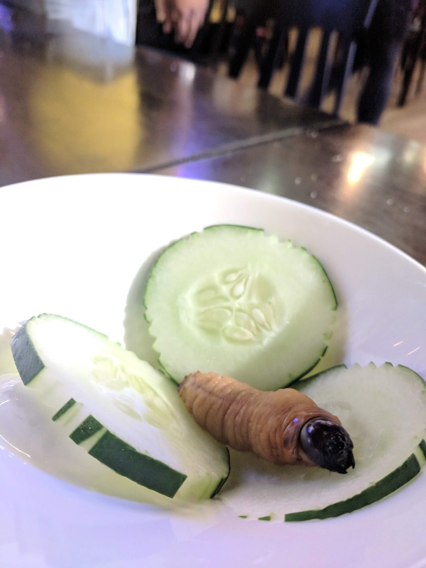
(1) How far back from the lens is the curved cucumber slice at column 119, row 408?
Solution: 13.6 centimeters
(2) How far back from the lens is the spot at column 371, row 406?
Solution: 14.7 centimeters
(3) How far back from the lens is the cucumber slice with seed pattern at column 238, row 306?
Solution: 17.3 centimeters
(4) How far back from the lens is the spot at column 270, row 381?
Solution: 16.4 centimeters
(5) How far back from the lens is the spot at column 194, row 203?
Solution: 18.4 centimeters
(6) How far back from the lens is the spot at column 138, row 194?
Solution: 18.1 centimeters
